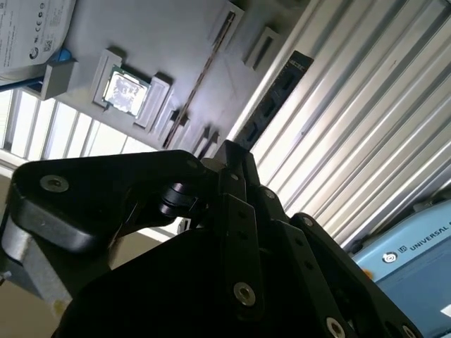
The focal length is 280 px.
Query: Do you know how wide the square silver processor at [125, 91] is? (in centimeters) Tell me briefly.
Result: To fit around the square silver processor at [125, 91], the fingers should spread 3.5 centimeters.
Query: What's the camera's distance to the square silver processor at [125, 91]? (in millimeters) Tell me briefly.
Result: Along the camera's viewing axis, the square silver processor at [125, 91] is 257 millimeters out.
